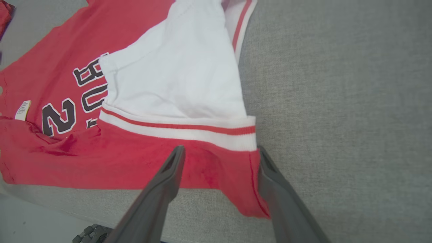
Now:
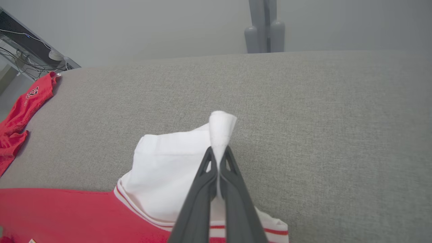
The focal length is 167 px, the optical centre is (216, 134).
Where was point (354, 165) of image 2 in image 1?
out of view
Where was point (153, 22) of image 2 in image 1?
out of view
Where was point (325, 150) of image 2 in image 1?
out of view
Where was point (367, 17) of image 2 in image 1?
out of view
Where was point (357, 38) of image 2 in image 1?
out of view
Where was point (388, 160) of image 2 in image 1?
out of view
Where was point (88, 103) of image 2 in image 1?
out of view
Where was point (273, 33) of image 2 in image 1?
out of view
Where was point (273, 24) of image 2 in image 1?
out of view
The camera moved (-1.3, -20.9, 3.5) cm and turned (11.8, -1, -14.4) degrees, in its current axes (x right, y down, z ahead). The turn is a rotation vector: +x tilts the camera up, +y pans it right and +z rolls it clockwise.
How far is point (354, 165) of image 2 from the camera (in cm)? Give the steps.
In image 1: out of view, so can't triangulate
Estimated depth ≈ 14.1 cm
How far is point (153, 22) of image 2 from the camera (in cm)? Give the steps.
In image 1: out of view, so can't triangulate
Estimated depth ≈ 51.9 cm
